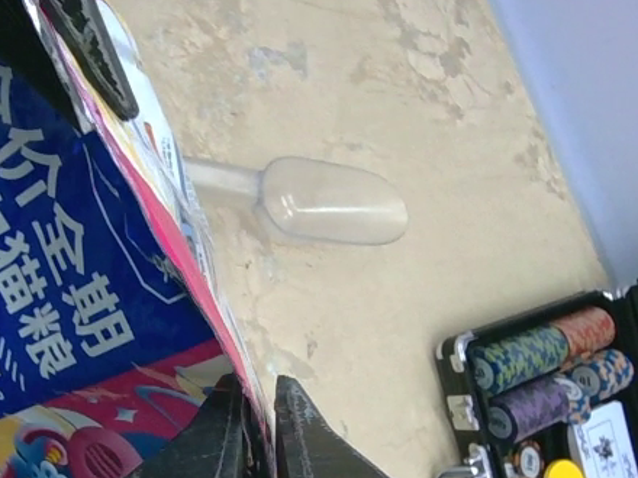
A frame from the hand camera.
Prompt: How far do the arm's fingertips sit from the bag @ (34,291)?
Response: 3.3 inches

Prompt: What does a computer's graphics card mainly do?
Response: It processes and produces the images shown on the screen.

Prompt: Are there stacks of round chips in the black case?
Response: Yes, several stacks.

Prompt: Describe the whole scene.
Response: A blue and pink bag with white Chinese lettering fills the left side, next to dark gripper fingers. A clear plastic scoop lies on a worn beige surface, and an open black case with colourful round chips sits at the lower right.

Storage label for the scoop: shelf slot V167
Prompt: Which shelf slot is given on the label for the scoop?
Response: The label gives shelf slot V167.

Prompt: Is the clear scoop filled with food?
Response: No, the clear scoop looks empty.

